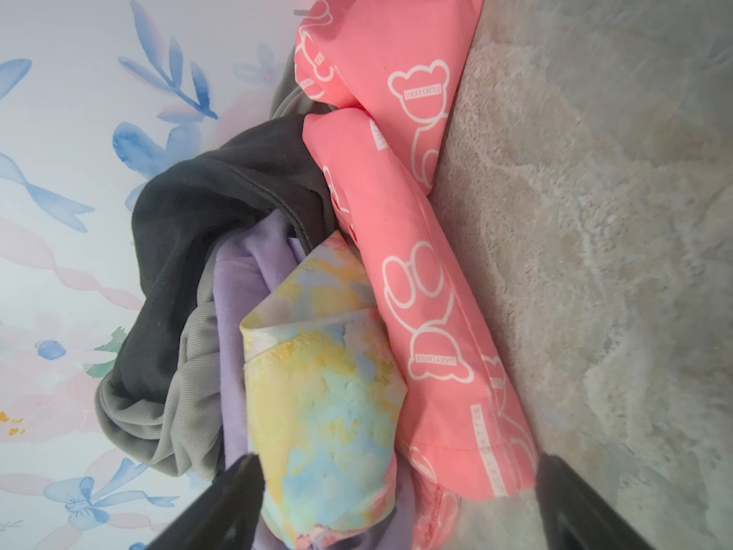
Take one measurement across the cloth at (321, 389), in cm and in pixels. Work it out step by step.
Physical span ≈ 7.2 cm
Opposite edges: (247, 403), (401, 376)
Span in the image = √((401 - 247)² + (403 - 376)²) = 156 px
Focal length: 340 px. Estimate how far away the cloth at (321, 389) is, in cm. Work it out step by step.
Distance = focal length · physical span / span in the image = 340 · 7.2 / 156 = 15.7 cm
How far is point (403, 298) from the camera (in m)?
0.17
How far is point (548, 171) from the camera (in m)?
0.15
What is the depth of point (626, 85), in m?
0.12
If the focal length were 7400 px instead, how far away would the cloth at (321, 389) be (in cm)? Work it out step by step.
Distance = focal length · physical span / span in the image = 7400 · 7.2 / 156 = 341.5 cm
